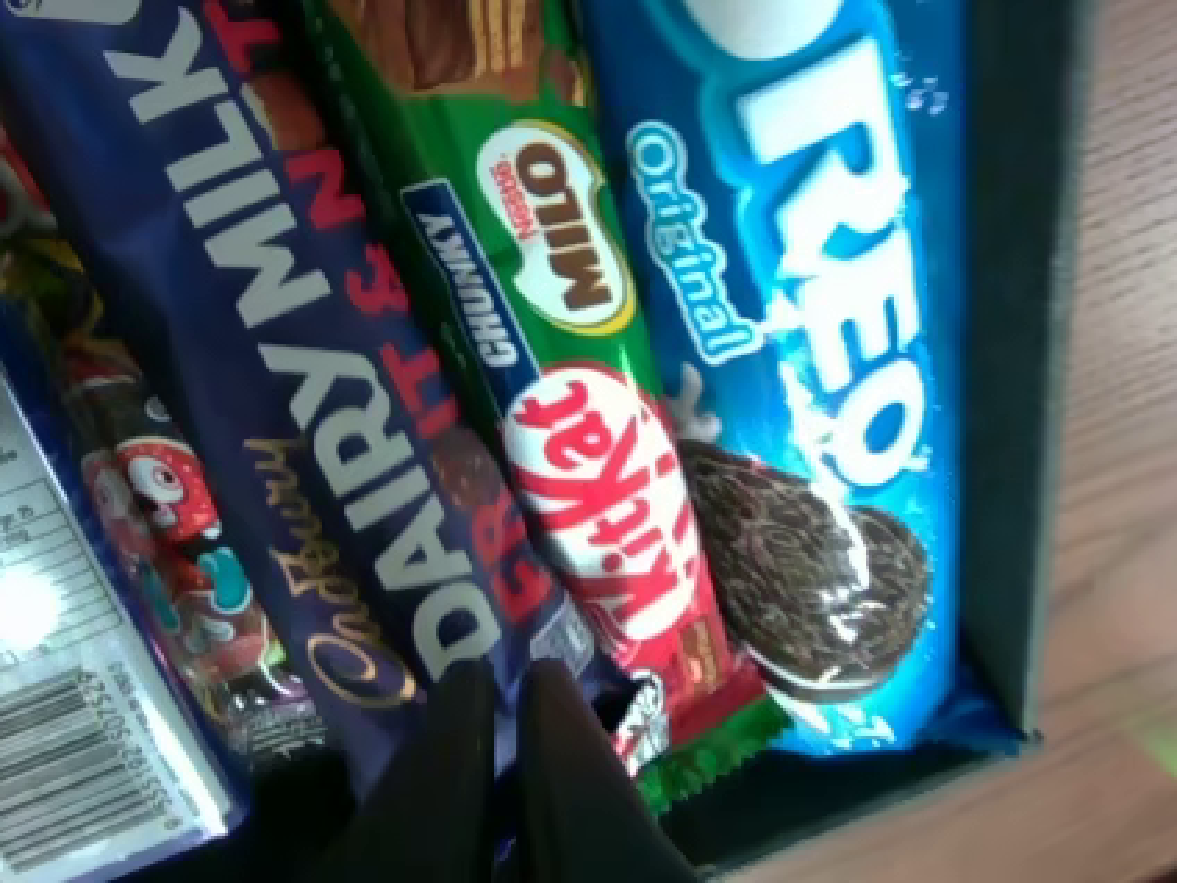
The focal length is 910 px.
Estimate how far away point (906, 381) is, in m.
0.115
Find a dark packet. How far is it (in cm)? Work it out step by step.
Position in the image: (165, 123)
Endpoints: (133, 350), (366, 226)
Size in the image = sqrt((366 - 133)**2 + (350 - 226)**2) = 264 px
Physical size ~ 2.8 cm
Distance = focal length * physical size / size in the image = 910 * 2.8 / 264 = 9.7 cm
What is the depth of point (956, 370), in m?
0.120
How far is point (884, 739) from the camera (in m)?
0.144
